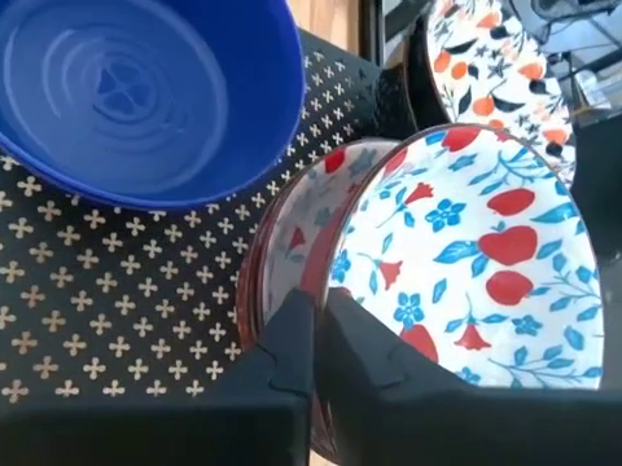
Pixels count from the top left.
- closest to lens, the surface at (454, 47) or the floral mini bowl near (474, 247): the floral mini bowl near (474, 247)
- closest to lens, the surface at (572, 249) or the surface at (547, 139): the surface at (572, 249)
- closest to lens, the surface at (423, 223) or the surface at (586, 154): the surface at (423, 223)
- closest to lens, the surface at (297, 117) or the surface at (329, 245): the surface at (329, 245)
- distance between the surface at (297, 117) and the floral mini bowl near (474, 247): 8.7 cm
